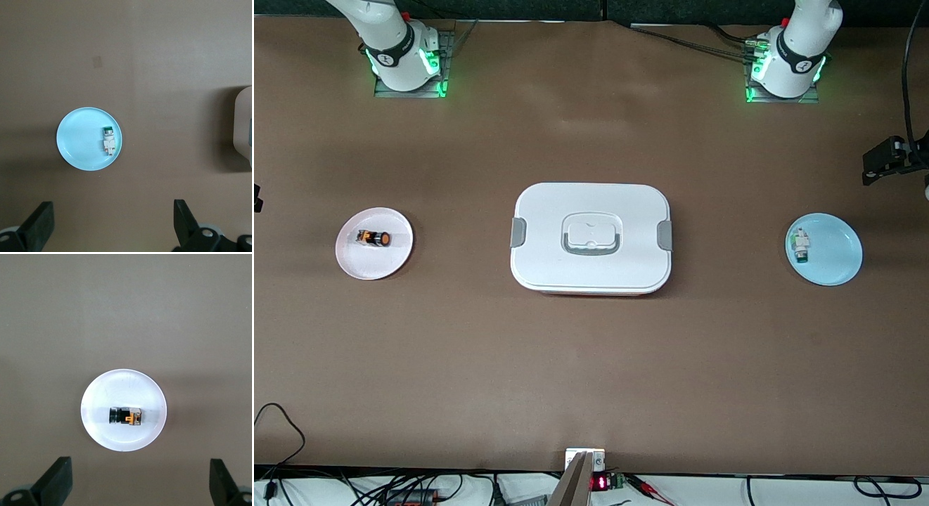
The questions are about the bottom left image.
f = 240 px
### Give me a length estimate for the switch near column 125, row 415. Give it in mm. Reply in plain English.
The physical length of the switch near column 125, row 415 comes to roughly 65 millimeters.

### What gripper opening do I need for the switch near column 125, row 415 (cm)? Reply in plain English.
For the switch near column 125, row 415, the width is 3 centimeters.

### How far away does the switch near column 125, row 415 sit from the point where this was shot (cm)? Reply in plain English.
The depth of the switch near column 125, row 415 is 49 centimeters.

